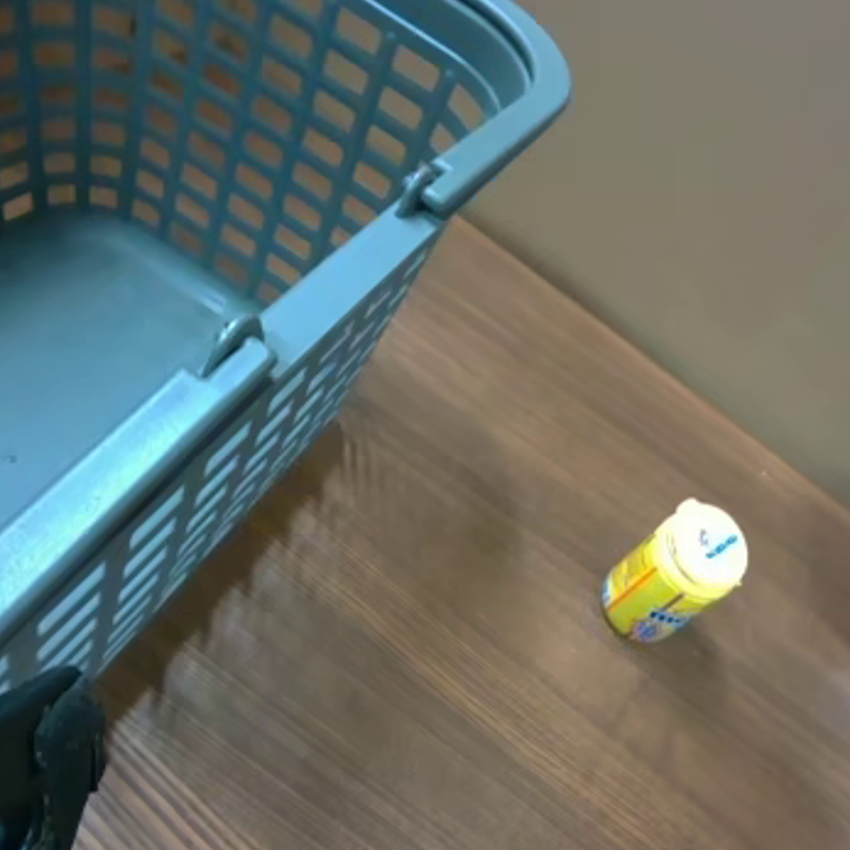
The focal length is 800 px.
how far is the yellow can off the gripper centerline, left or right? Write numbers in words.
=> right: eleven centimetres
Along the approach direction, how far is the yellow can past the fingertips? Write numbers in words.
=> thirty-one centimetres
